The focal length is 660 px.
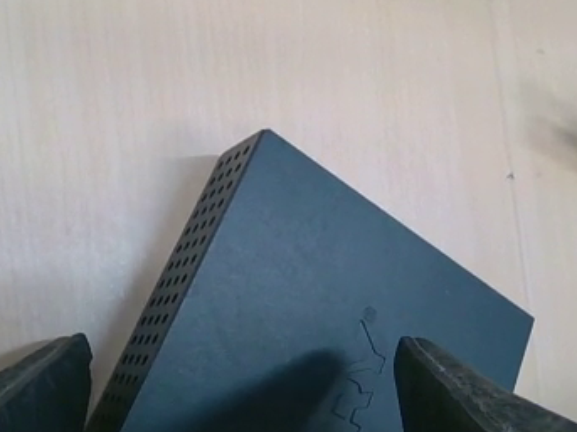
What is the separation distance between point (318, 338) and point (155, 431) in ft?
0.14

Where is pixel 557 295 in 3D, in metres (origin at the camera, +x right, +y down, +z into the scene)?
(0.095, 0.028, 0.233)

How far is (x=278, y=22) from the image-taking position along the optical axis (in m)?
0.19

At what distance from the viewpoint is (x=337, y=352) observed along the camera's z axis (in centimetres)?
15.4

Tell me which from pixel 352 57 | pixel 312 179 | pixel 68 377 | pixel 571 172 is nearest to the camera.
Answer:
pixel 68 377

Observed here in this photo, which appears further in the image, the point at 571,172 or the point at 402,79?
the point at 571,172

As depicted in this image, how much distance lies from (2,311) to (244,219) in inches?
2.27

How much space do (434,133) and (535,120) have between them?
0.05 m

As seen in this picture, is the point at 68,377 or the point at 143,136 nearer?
the point at 68,377

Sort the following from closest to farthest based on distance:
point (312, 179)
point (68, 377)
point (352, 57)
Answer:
1. point (68, 377)
2. point (312, 179)
3. point (352, 57)

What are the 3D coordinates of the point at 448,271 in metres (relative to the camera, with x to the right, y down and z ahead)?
(0.042, 0.015, 0.176)

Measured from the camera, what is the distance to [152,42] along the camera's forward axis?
0.568ft

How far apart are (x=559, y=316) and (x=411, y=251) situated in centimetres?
9.2

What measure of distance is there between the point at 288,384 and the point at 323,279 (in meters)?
0.03

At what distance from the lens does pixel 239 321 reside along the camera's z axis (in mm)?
143

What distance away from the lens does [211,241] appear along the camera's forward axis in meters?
0.14

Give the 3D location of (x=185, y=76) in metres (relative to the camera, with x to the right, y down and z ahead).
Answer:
(-0.027, -0.036, 0.176)

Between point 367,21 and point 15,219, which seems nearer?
point 15,219

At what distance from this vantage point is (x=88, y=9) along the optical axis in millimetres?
166

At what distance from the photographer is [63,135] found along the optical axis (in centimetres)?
15.7

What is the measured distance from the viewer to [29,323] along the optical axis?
0.14 metres

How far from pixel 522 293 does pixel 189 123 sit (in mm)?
127

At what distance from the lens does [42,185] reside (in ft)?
0.50
